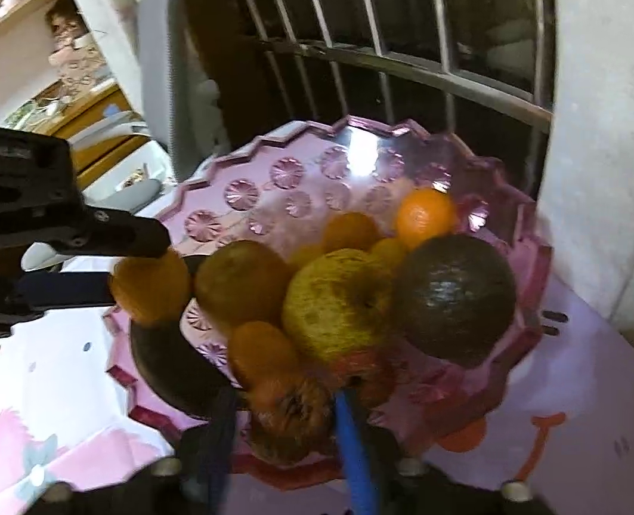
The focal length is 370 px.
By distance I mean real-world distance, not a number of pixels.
Q1. what is distance between point (180, 358) and point (213, 280)
A1. 6 cm

Q2. How far from the camera would you say point (213, 280) is?
A2. 22 cm

Q3. Tell me how far into the scene point (180, 358) sits, measured from the camera.
A3. 17 cm

Q4. I need the actual distance from point (351, 227) to point (208, 437), not the on-screen one.
A4. 20 cm

